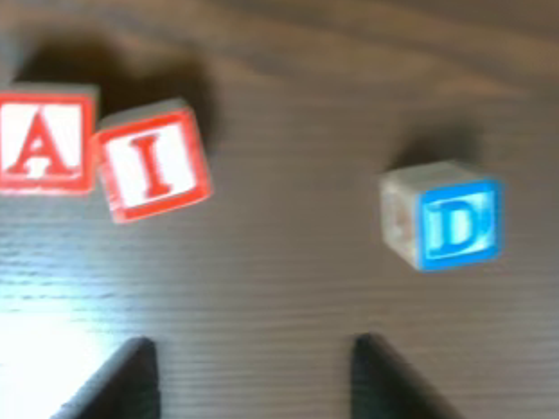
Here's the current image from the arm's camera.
Query: Verify: pixel x=308, y=281 has smaller depth from the camera than pixel x=92, y=112. (Y/N)
Result: N
Query: I need the depth offset of pixel x=475, y=355 relative to pixel x=103, y=132, please. I need it in m. Round it.
Result: 0.10 m
Query: From where the camera sits, does pixel x=115, y=155 lie nearer than pixel x=347, y=319? (Y/N)
Result: Y
